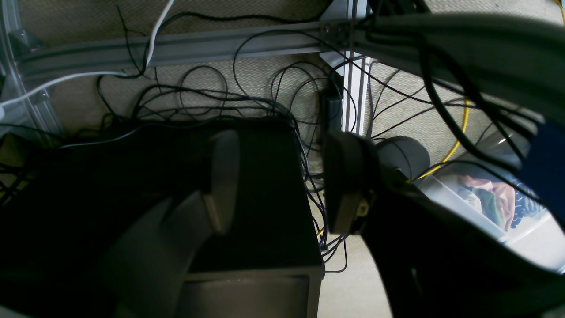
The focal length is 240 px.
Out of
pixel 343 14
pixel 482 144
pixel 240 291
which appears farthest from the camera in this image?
pixel 482 144

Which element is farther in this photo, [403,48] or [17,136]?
[17,136]

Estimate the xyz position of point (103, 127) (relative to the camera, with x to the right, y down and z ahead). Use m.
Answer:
(-0.492, -0.090, 0.638)

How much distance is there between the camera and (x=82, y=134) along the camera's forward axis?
0.648m

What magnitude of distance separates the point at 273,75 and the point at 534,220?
0.915 meters

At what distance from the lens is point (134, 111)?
2.018ft

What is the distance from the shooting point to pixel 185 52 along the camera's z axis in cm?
51.0

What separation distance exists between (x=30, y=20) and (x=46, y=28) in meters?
0.034

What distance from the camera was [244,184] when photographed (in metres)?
0.370

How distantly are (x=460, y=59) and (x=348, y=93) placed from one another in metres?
0.386

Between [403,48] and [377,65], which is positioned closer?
[403,48]

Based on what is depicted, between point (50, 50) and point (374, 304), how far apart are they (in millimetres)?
1385

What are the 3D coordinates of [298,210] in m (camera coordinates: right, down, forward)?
(0.014, 0.065, 0.319)

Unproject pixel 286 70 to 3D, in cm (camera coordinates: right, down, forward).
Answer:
(-0.1, -21.8, 57.6)

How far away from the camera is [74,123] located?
0.633m

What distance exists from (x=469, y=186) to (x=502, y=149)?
0.151 meters

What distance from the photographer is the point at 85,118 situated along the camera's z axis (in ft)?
2.055

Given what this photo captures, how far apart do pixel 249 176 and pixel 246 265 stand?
163 millimetres

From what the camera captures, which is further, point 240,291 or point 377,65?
point 377,65

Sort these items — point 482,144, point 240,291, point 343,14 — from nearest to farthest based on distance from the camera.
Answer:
1. point 240,291
2. point 343,14
3. point 482,144

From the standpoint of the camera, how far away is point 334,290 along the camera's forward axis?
1.006 metres

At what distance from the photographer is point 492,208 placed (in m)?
0.761

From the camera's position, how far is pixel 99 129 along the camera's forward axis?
25.22 inches
